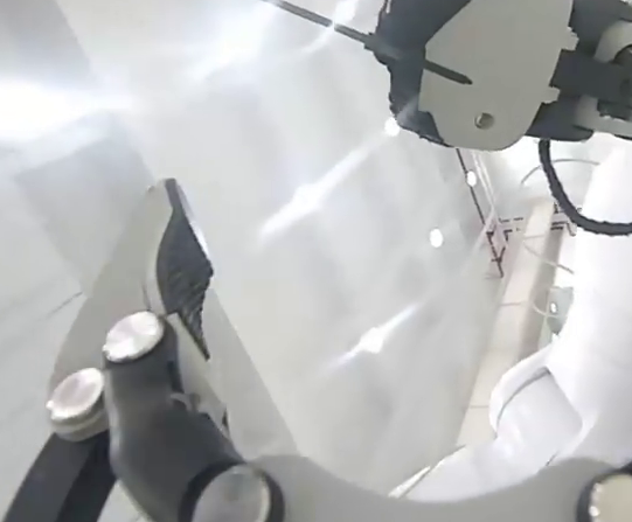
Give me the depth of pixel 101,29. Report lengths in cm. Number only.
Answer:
453
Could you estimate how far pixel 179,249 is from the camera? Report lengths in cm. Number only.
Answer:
11
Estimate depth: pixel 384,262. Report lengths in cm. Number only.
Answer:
635
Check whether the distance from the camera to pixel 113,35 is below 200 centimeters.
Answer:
No.
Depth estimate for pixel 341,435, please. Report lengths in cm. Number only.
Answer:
597
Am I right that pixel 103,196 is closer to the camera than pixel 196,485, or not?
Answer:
No.
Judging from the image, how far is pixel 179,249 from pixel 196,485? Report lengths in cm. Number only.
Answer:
5
